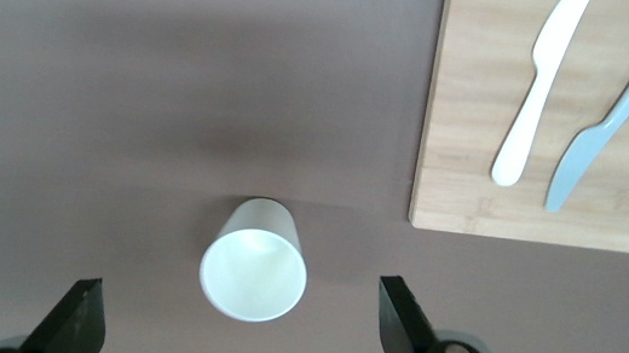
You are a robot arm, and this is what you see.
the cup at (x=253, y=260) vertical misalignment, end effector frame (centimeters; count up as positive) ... -9
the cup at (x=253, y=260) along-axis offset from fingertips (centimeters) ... 22
